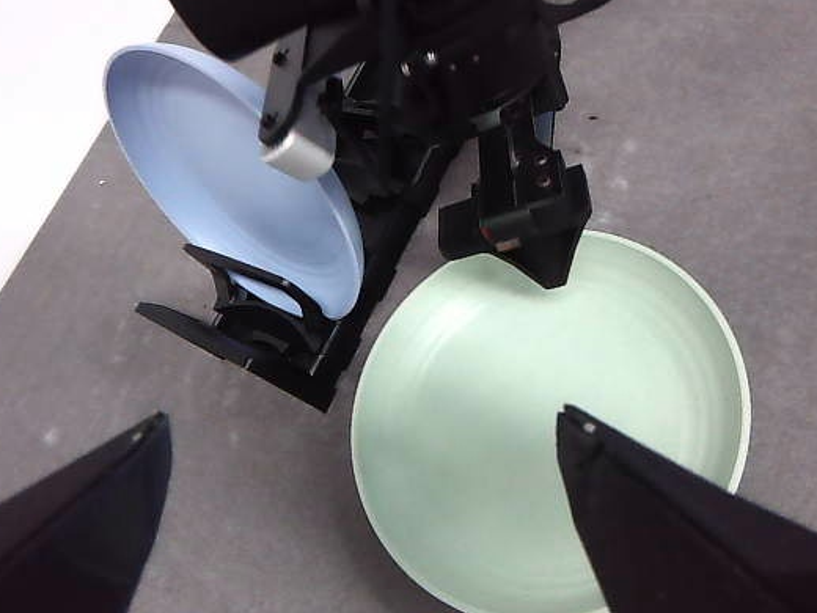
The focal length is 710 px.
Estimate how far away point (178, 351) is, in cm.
53.7
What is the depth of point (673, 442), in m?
0.331
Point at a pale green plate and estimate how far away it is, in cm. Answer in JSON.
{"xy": [473, 367], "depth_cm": 40.0}
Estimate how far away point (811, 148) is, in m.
0.359
